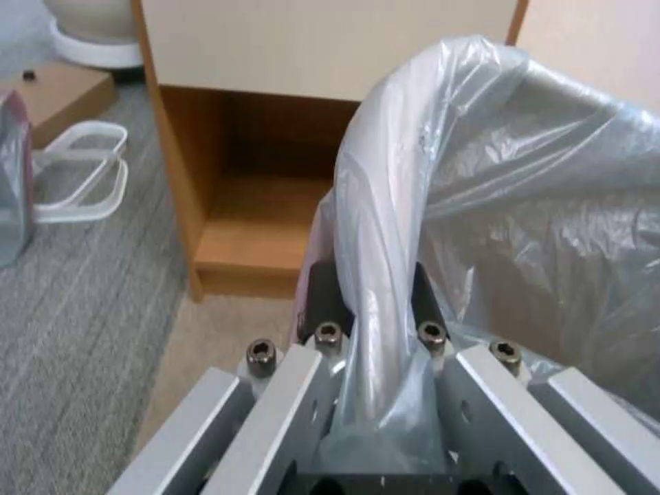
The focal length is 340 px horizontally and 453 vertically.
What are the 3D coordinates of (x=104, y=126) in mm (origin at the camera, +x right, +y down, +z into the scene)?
(-542, -221, 802)

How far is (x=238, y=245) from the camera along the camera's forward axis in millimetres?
530

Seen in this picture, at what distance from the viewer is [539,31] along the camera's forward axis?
2.101 ft

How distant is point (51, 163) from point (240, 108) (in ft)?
1.41

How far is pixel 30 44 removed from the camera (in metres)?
1.10

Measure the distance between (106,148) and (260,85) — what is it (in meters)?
0.61

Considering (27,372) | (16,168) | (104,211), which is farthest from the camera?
(104,211)

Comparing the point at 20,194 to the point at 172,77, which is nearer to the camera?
the point at 172,77

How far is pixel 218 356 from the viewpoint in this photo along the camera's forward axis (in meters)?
0.49

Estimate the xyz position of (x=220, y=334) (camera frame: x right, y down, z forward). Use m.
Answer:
(-0.169, 0.099, 0.516)

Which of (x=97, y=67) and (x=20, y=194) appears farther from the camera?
(x=97, y=67)

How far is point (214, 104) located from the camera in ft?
1.84

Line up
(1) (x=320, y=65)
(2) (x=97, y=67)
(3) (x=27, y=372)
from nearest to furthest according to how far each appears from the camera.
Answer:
(1) (x=320, y=65)
(3) (x=27, y=372)
(2) (x=97, y=67)

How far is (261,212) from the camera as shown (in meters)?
0.58

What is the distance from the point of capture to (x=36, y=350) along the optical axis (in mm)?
474

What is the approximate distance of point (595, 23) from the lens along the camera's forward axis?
24.96 inches

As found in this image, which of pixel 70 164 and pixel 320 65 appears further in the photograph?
pixel 70 164

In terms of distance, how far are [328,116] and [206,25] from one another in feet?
1.28

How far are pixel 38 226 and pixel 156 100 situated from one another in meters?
0.43

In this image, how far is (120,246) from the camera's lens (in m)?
0.61

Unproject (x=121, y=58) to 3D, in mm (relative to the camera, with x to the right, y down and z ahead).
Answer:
(-564, -386, 900)

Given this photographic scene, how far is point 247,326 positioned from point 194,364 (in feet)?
0.28

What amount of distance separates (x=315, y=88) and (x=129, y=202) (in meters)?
0.51
